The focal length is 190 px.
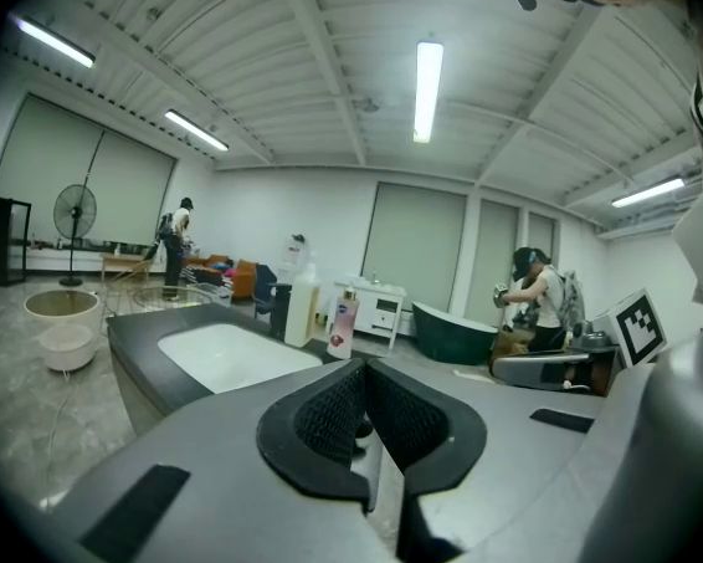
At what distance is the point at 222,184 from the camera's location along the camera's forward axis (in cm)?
372.5

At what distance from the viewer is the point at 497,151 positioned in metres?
1.707

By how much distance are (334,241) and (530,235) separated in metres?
3.613

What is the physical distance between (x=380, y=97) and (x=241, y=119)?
7.626 ft

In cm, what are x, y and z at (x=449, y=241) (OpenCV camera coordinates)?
(166.1, -66.6, 292.6)

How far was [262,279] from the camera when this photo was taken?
2.265 meters

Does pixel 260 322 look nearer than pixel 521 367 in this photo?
No

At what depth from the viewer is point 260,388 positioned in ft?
0.242

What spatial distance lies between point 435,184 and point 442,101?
1.732m

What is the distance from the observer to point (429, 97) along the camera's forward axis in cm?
110.5

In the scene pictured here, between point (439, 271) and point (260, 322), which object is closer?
point (260, 322)

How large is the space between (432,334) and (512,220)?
99.68 inches

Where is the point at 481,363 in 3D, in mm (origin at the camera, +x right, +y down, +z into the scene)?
(1820, 1197, 2245)

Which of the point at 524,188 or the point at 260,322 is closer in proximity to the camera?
the point at 260,322

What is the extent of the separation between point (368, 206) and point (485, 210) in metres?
2.088

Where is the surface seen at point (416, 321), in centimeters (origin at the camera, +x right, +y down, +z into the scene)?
(93.2, 58.1, 259.8)

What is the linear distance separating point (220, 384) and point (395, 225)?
3.165 meters

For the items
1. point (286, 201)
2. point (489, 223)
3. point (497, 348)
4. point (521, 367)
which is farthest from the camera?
point (286, 201)

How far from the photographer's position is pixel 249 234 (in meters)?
3.586

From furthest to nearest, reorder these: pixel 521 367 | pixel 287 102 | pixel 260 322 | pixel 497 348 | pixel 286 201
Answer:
pixel 286 201
pixel 497 348
pixel 287 102
pixel 260 322
pixel 521 367

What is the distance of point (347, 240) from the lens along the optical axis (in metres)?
3.194

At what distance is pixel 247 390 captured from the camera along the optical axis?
71 millimetres

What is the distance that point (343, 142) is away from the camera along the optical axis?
2.601 m
